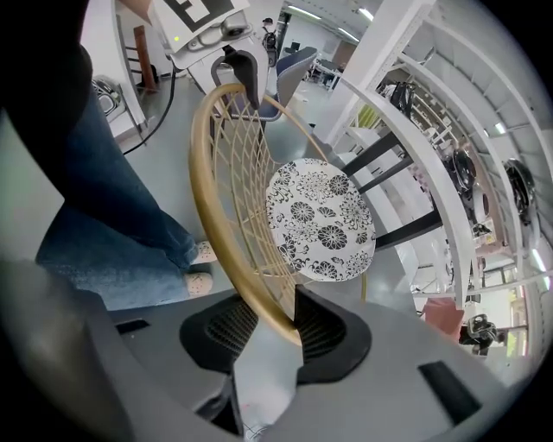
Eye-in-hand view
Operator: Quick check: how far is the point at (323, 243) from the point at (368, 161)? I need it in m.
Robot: 0.383 m
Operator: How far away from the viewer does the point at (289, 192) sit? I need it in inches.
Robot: 15.5 in
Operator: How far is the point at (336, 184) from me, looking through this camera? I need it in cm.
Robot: 44.3 cm
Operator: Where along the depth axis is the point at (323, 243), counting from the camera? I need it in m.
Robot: 0.367 m
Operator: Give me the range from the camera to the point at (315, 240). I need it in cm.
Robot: 37.0 cm
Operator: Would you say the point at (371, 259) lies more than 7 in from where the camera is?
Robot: yes
